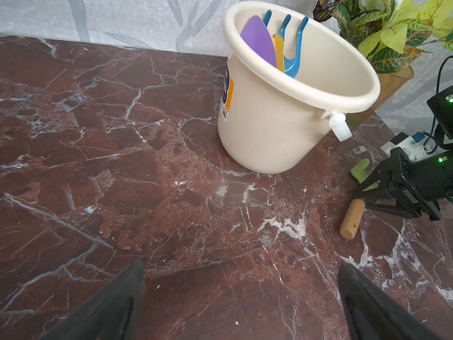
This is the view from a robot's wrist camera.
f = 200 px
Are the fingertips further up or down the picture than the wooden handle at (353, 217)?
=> Down.
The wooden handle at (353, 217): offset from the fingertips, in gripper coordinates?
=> Right by 193 millimeters, down by 142 millimeters, forward by 196 millimeters.
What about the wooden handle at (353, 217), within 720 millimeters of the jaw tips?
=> Yes.
